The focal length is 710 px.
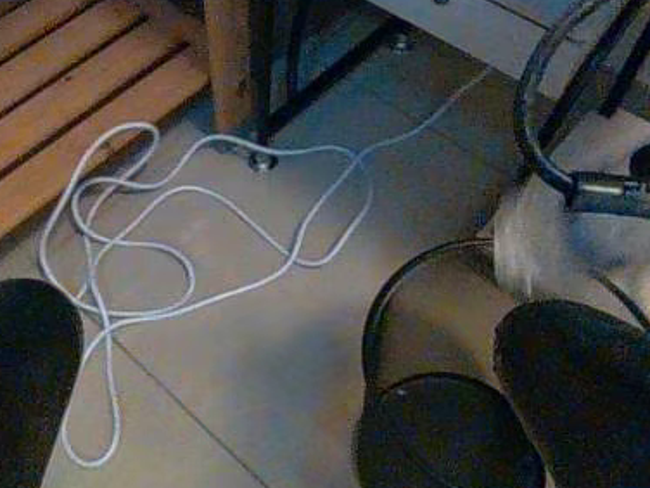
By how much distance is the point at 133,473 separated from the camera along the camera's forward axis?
2.536 ft

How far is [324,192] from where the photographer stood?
38.44 inches

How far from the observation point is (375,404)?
60.8 centimetres

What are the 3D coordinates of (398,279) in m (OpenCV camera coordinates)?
(0.062, 0.031, 0.624)

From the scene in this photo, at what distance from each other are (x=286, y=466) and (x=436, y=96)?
0.58 metres

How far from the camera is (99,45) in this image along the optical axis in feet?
3.10

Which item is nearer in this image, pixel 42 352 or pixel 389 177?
pixel 42 352

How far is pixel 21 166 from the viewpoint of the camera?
2.731ft

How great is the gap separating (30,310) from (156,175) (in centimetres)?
91.8

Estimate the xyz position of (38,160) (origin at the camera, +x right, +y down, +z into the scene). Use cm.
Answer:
(-34.9, -10.3, 83.6)

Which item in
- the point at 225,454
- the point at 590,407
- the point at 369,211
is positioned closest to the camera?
the point at 590,407

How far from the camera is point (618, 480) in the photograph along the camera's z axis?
78mm

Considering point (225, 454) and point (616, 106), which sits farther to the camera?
point (616, 106)

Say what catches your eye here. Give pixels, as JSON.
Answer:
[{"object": "bin", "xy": [445, 449]}]

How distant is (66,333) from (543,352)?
6.4 centimetres

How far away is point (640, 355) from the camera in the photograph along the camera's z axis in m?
0.08

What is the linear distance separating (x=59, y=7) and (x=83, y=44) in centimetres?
8.3

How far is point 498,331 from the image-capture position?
111 mm
